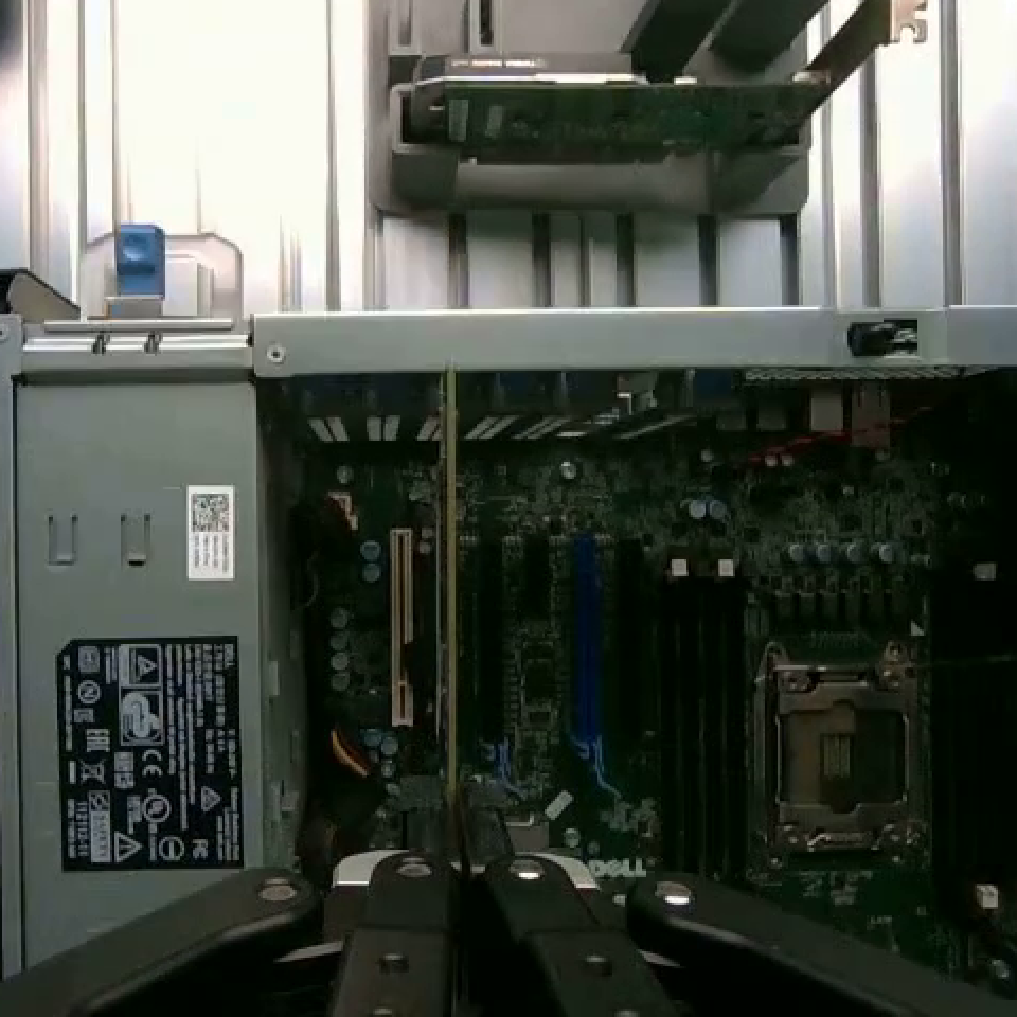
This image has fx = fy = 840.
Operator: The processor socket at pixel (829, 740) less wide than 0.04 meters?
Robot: no
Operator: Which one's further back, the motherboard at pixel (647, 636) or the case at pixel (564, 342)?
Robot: the motherboard
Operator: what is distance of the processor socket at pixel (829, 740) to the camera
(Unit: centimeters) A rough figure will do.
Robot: 37 centimeters
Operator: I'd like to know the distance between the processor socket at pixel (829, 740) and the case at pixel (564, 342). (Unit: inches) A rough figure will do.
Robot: 10 inches
